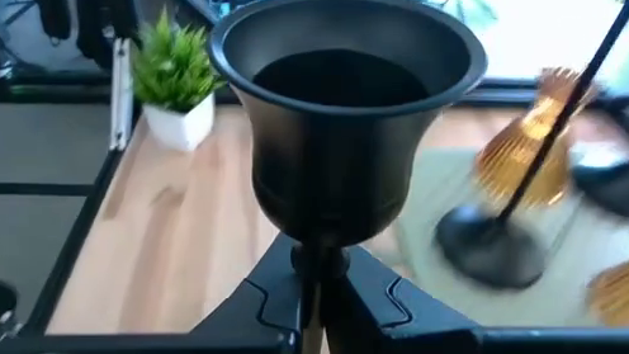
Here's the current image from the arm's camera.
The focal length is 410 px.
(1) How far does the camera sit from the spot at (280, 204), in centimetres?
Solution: Estimated at 7.4 centimetres.
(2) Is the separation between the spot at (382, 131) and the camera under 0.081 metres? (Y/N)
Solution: Y.
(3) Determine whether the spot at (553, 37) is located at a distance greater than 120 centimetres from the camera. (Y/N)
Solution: Y.
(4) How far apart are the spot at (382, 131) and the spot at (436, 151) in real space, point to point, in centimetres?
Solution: It's about 31.6 centimetres.
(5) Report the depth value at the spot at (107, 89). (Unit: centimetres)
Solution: About 62.6 centimetres.
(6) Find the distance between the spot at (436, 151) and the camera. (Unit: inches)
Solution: Approximately 14.3 inches.
